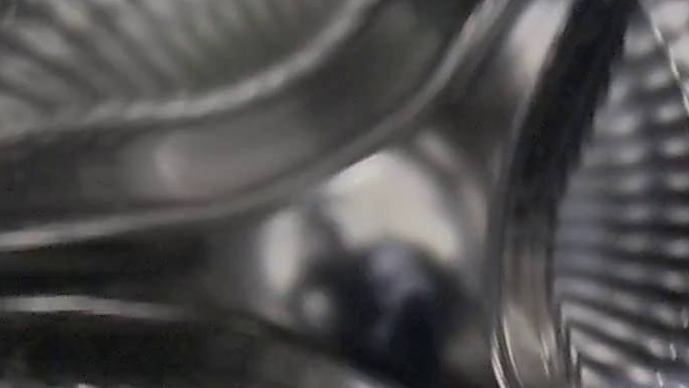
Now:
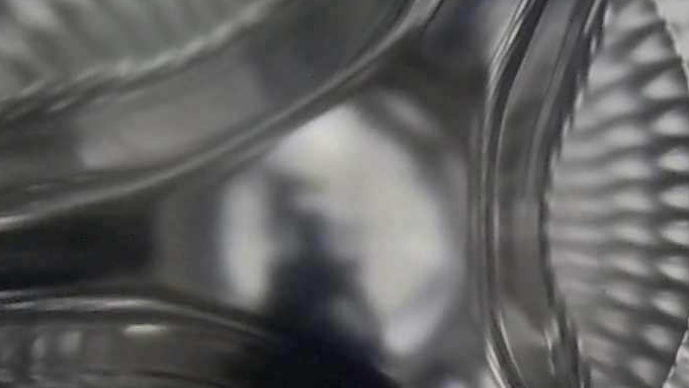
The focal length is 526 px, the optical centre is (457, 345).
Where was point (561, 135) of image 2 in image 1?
[573, 174]
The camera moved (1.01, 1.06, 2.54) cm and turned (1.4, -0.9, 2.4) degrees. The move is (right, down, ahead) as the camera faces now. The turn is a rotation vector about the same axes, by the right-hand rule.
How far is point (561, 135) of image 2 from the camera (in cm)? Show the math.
Match in image 1: (573, 174)
Lens distortion: too large to triangulate
Estimated depth: about 19.0 cm
